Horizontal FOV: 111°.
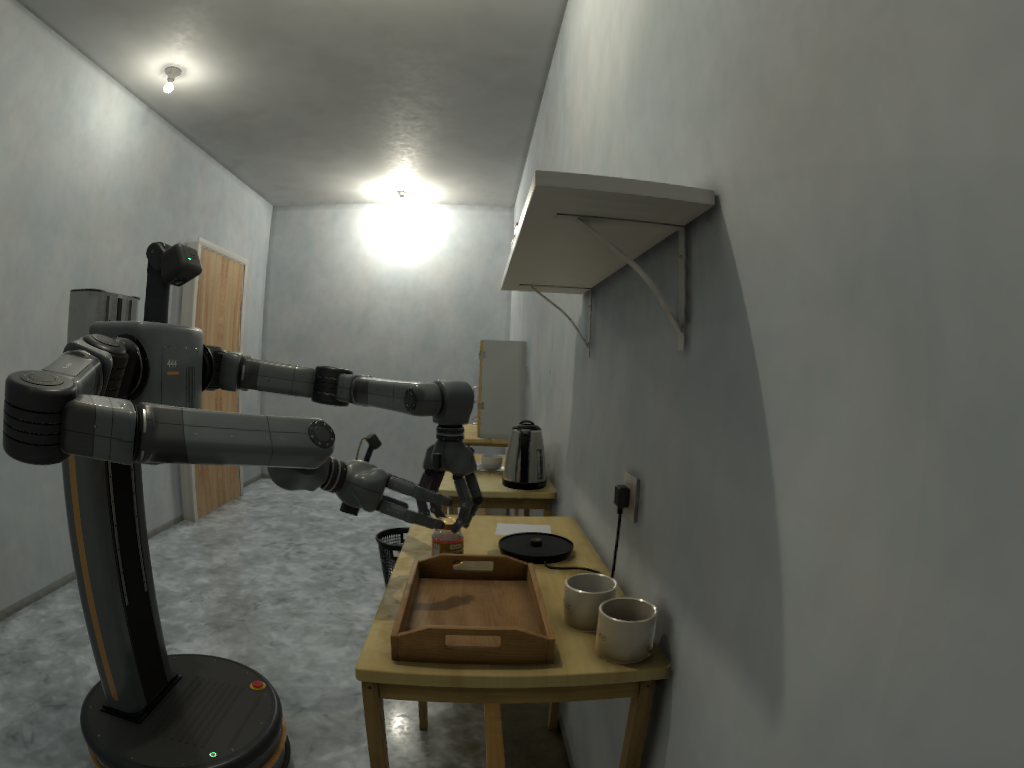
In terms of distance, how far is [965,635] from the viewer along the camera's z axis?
21.7cm

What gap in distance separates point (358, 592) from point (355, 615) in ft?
0.884

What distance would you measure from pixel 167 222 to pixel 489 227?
115.46 inches

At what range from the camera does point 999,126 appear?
0.195m

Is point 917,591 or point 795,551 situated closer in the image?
point 917,591

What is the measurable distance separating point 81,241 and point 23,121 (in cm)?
76.3

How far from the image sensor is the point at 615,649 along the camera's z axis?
2.311 ft

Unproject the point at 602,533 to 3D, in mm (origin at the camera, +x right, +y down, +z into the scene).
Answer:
(211, 349, 1186)

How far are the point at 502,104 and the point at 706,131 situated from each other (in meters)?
2.561

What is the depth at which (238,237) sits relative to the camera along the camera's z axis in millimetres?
4067

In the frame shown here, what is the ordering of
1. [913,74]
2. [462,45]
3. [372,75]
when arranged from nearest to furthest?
1. [913,74]
2. [462,45]
3. [372,75]

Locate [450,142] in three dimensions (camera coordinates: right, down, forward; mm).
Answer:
(-429, -1685, 3408)

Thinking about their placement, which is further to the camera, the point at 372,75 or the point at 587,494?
the point at 372,75

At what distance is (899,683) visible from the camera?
264 mm

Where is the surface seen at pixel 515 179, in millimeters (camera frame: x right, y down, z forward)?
(29, -1691, 4146)

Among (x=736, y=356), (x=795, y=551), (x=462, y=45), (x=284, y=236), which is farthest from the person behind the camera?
(x=284, y=236)

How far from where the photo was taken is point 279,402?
15.857 feet

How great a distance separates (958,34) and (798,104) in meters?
0.220

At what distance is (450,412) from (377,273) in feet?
13.514

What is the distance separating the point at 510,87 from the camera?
261.8 cm

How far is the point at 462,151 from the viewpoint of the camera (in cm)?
357.1

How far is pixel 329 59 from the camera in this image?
225.1 centimetres
